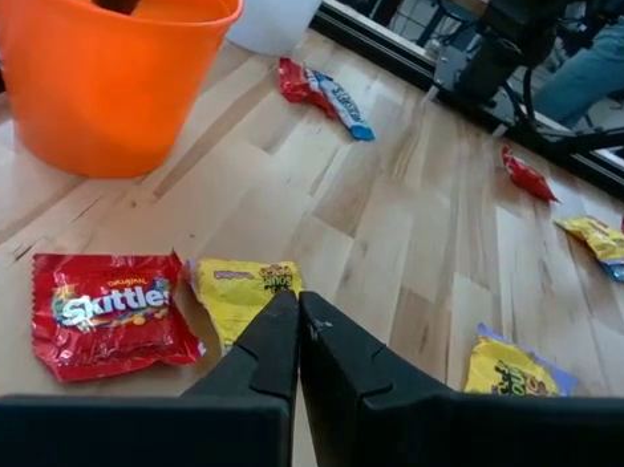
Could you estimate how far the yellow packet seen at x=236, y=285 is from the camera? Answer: 250 millimeters
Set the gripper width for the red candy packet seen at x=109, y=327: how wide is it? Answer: 71 millimeters
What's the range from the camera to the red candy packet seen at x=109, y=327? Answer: 208 millimeters
